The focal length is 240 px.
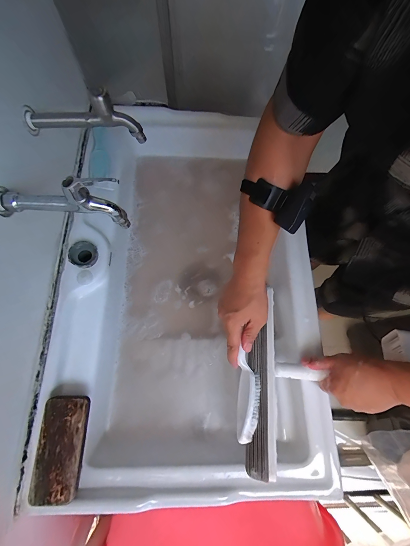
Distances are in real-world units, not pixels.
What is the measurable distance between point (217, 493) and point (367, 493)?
0.89 meters

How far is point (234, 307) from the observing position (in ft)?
1.32

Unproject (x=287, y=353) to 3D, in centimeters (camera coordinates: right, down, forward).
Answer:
(17.0, 16.6, 50.1)

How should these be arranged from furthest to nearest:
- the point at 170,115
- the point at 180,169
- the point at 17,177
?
the point at 180,169
the point at 170,115
the point at 17,177

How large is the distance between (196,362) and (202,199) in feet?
1.36

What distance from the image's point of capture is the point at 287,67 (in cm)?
28.9

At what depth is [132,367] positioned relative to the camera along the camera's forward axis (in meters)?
0.53

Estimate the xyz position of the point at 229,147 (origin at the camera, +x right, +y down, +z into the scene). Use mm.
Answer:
(68, -352, 677)

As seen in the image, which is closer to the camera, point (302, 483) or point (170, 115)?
point (302, 483)

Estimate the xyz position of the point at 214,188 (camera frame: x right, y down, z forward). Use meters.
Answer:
(0.027, -0.233, 0.665)

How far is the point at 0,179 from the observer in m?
0.52

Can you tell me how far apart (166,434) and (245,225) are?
1.427 ft

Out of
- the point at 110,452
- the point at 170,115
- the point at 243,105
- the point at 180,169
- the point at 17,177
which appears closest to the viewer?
the point at 110,452

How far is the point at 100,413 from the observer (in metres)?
0.48

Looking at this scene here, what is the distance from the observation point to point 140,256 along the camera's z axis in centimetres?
60.0

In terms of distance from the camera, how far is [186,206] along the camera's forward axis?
0.65 meters

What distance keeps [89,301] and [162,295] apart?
0.509 ft

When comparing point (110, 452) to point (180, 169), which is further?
point (180, 169)

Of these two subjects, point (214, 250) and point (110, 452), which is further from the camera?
point (214, 250)

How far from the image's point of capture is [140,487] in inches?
15.26

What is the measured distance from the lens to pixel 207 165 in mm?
688

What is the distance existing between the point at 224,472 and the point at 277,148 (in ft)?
1.71

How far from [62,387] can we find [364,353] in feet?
4.22
